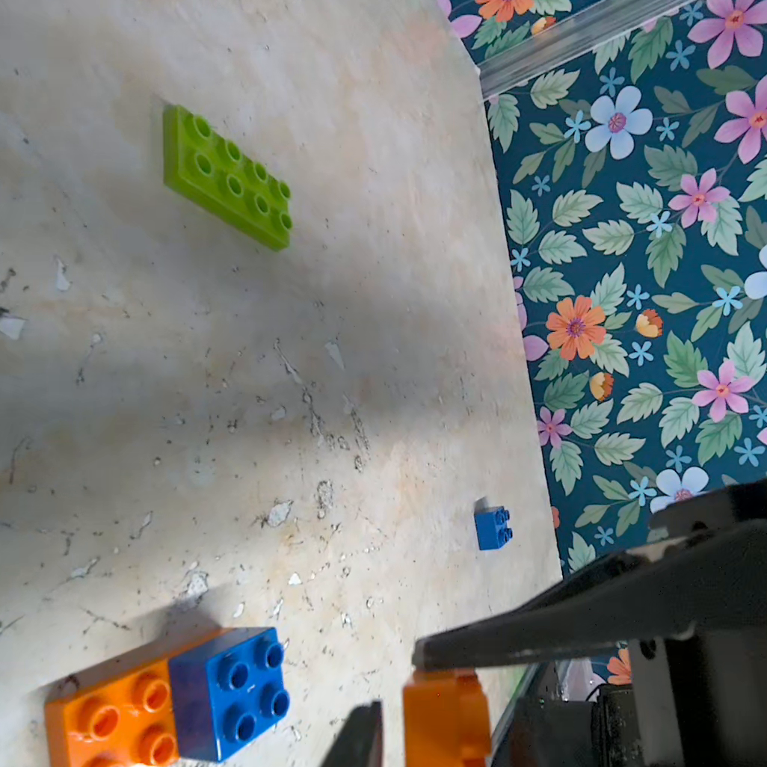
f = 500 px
To get closer to the lime-green brick seen at <226, 173>, which way should the gripper slide sideways in the camera's view, left or right?
=> left
With y growing downward, would a filter keeping objects whose y is greater than the y of the blue square brick seen at <226, 691> keep the lime-green brick seen at <226, 173>?
=> no
